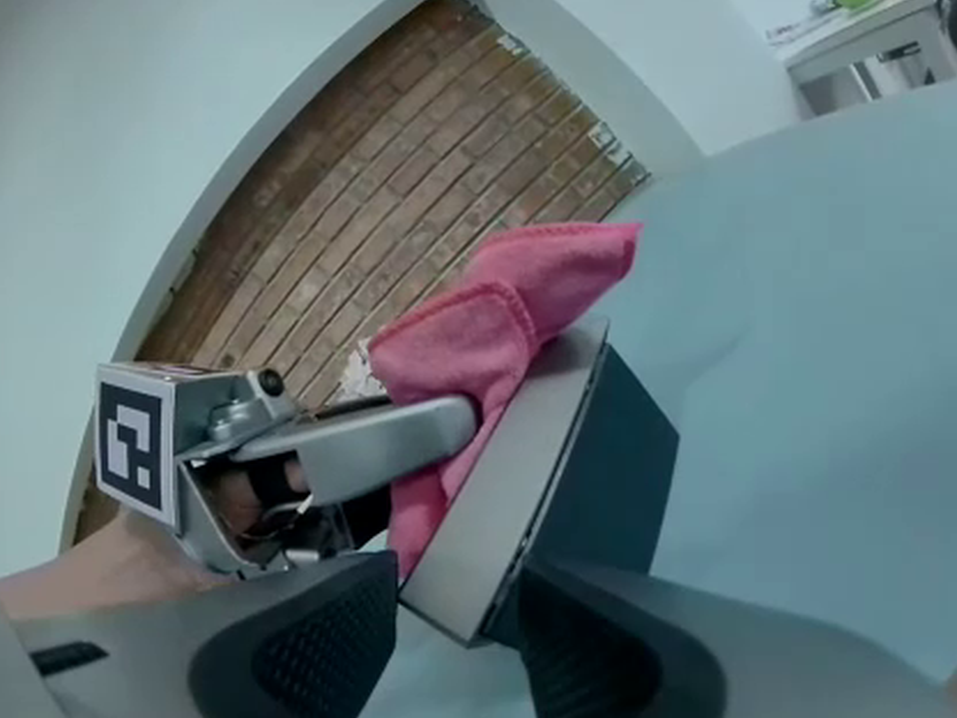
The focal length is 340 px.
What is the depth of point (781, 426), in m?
0.134
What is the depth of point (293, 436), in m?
0.128
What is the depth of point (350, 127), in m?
0.661
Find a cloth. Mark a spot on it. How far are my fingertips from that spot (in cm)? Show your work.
Where the fingertips would meet: pixel (437, 538), depth ≈ 10.7 cm
Cloth: pixel (472, 341), depth ≈ 13.5 cm
Ahead = object depth − fingertip depth = 13.5 − 10.7 = 2.8 cm
Right of the fingertips ≈ 1.2 cm
Down from the fingertips ≈ -6.6 cm
Total distance = √(ahead² + right² + down²) = √(2.8² + 1.2² + (-6.6)²) = 7.3 cm
